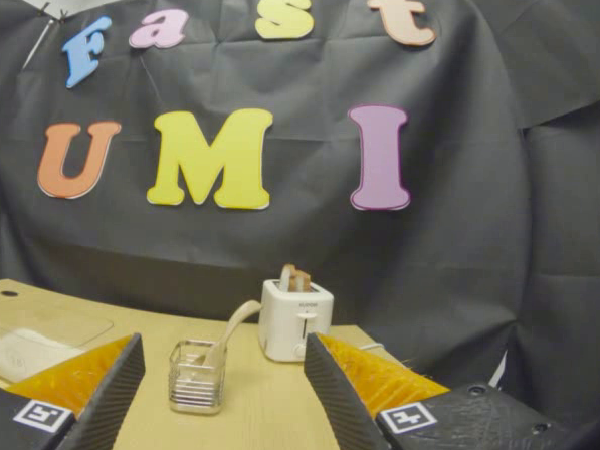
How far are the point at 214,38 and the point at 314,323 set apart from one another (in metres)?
1.000

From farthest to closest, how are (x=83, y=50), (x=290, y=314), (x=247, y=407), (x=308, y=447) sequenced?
1. (x=83, y=50)
2. (x=290, y=314)
3. (x=247, y=407)
4. (x=308, y=447)

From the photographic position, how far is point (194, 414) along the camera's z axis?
0.354 metres

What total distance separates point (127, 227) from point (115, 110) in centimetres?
45.4

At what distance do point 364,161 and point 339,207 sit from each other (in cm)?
14.6

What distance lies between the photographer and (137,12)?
0.954 metres

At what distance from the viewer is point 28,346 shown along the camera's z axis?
0.829ft

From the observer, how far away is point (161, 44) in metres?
0.919

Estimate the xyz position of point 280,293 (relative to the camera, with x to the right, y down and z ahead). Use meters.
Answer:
(-0.032, 0.145, 0.608)

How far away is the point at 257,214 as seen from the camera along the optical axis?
829 mm

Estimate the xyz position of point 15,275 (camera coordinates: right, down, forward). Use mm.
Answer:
(-970, 214, 821)

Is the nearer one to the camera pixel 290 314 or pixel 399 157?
pixel 290 314

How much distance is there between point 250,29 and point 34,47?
3.362 ft

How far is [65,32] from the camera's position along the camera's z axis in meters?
0.962

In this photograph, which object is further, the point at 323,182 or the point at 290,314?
the point at 323,182

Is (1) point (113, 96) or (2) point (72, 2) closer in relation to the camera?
(1) point (113, 96)

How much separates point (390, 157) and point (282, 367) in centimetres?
60.1

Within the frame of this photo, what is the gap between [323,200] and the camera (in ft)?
2.665

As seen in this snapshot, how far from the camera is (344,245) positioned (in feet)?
2.694

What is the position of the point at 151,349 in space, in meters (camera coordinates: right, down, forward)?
(-0.279, 0.283, 0.561)

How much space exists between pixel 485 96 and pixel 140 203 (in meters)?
1.059

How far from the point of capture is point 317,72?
85.9 centimetres

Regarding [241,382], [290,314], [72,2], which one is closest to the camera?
[241,382]
